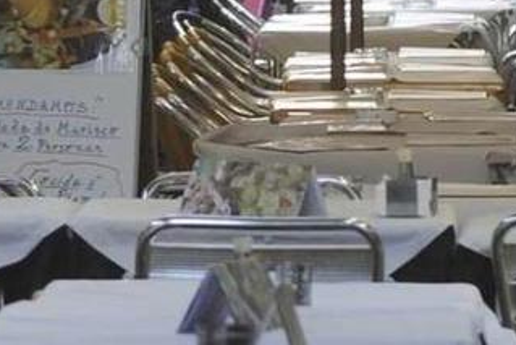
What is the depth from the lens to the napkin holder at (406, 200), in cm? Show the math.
Edge pixels: (376, 194), (438, 194)
Real span across the line of sight ≈ 12.9 cm
Span in pixels = 438 - 376 = 62 px
Focal length ≈ 5150 px
Distance = focal length × real span / span in pixels = 5150 × 12.9 / 62 = 1071.5 cm
